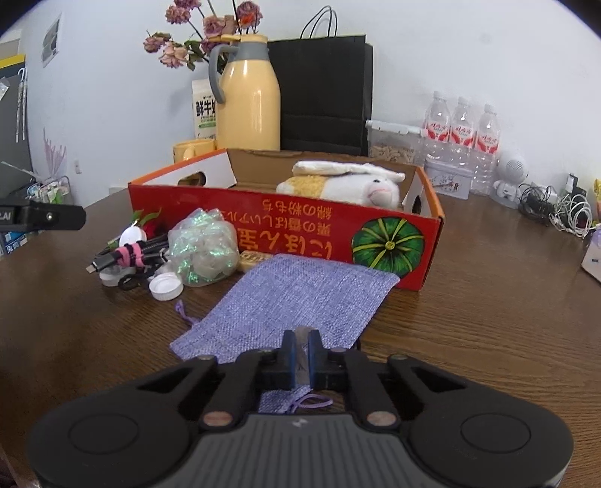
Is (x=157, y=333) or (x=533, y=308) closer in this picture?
(x=157, y=333)

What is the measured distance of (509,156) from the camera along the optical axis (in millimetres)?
472

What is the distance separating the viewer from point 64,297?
209 mm

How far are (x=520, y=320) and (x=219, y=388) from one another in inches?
10.34

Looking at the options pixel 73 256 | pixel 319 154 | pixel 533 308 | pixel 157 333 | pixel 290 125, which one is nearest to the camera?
pixel 157 333

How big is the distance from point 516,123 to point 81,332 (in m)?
0.868

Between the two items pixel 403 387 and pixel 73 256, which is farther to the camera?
pixel 73 256

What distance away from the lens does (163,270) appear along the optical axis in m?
0.225

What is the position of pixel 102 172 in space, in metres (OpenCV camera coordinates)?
(-1.036, -0.518, 1.118)

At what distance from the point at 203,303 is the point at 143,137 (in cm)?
106.2

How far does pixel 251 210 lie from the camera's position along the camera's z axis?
0.780 feet

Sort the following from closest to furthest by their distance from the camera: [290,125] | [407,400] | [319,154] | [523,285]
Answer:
[407,400]
[523,285]
[319,154]
[290,125]

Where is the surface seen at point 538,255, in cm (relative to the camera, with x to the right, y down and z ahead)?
(36.6, -2.5, 31.4)

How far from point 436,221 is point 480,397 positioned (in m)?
0.165

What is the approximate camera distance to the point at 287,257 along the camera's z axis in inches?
8.71

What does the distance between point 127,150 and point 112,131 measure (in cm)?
15.3

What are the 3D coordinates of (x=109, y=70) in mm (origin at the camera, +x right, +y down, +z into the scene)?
(-880, -921, 793)

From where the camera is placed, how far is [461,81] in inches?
18.49

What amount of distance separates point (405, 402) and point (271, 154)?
0.438 m

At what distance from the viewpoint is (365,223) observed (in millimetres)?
213

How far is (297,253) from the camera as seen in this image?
9.83 inches

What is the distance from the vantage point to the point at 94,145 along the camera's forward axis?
1056 millimetres

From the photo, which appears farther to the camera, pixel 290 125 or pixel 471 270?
pixel 290 125
